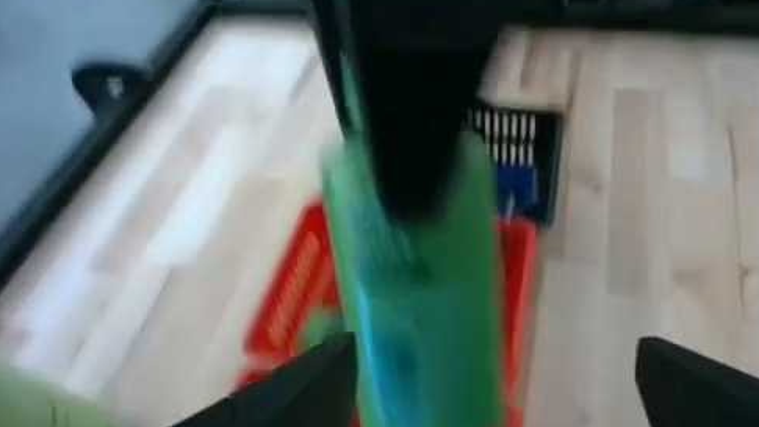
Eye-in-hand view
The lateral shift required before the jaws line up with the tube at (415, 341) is 1.9 cm left.
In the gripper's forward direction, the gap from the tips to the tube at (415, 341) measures 1.0 cm.
